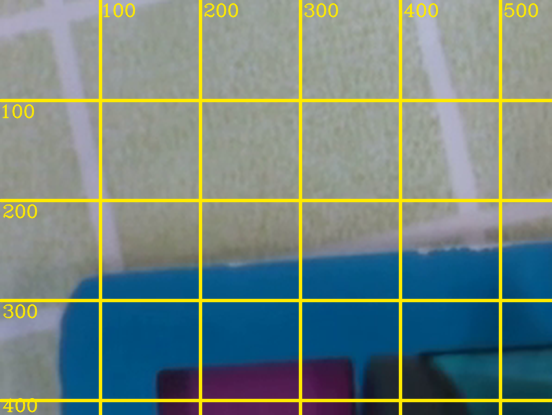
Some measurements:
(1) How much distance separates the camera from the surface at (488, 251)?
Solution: 14.4 cm.
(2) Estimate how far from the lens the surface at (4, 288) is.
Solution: 14.6 cm.
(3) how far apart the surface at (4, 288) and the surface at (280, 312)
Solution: 3.7 cm.
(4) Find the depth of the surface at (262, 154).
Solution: 15.0 cm.
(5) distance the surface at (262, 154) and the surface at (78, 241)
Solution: 2.7 cm.
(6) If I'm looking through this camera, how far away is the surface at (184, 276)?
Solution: 14.2 cm.
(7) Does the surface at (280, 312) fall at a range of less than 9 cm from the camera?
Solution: No.
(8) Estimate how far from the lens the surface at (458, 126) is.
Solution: 15.2 cm.
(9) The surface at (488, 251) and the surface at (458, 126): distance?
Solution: 1.8 cm.
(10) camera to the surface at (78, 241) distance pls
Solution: 14.7 cm.
